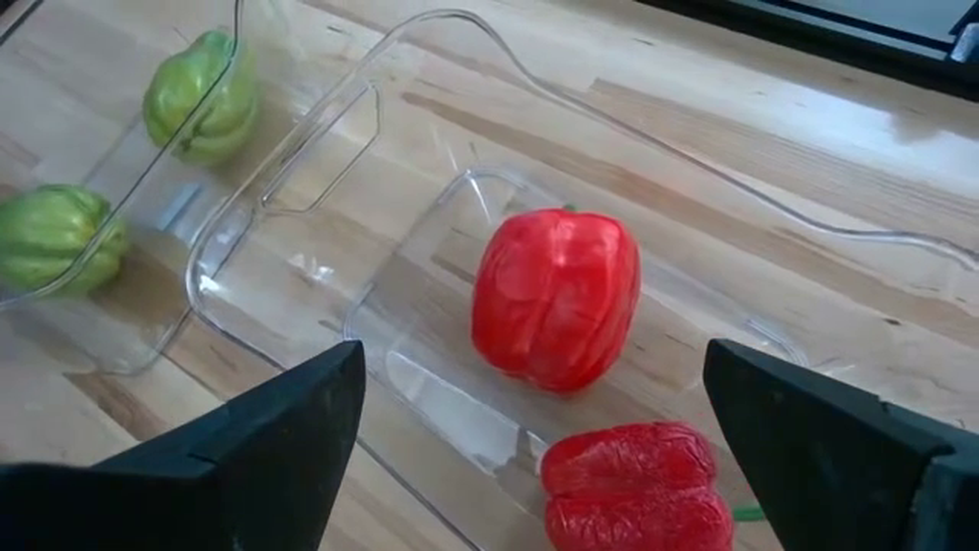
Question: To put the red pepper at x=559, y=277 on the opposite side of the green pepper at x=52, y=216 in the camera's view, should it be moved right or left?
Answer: Left.

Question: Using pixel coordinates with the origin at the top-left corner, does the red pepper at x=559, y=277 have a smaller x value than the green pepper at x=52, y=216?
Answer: No.

